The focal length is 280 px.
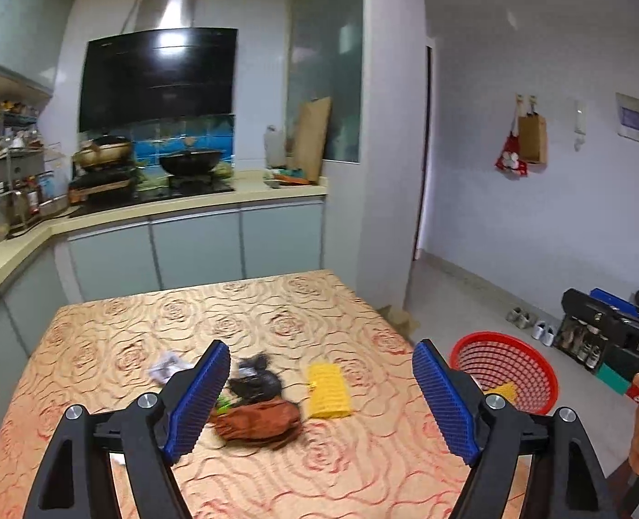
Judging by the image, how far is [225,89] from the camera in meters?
1.245

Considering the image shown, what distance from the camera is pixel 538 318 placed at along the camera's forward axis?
1.515 meters

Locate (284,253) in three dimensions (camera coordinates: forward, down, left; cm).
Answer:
(125.2, -2.6, 15.3)

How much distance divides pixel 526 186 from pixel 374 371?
6.405 feet

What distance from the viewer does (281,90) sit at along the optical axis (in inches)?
58.22

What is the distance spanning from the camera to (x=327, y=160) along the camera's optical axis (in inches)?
46.63

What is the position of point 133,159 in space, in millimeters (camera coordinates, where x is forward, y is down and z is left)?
(1217, -553, 999)

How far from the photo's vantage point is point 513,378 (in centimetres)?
41.0

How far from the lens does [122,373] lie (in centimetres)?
30.8

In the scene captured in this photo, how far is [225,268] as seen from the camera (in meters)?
1.133

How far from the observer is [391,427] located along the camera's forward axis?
0.889 ft

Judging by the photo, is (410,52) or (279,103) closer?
(410,52)

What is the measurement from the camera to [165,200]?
0.961 m

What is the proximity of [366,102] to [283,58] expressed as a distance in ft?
3.013

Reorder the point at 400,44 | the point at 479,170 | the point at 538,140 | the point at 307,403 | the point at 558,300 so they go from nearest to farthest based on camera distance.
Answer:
1. the point at 307,403
2. the point at 400,44
3. the point at 538,140
4. the point at 558,300
5. the point at 479,170

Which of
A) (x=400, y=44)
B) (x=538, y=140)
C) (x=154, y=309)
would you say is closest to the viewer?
(x=154, y=309)

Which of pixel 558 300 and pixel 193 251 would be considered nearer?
pixel 193 251

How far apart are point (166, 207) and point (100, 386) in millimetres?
802

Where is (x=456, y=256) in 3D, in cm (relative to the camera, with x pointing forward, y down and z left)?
(225.2, -3.9, -119.0)

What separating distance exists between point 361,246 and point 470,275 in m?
1.509

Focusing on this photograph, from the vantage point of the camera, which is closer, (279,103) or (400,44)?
(400,44)

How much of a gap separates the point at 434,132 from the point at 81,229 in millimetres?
2575

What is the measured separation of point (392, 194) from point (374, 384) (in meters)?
0.882
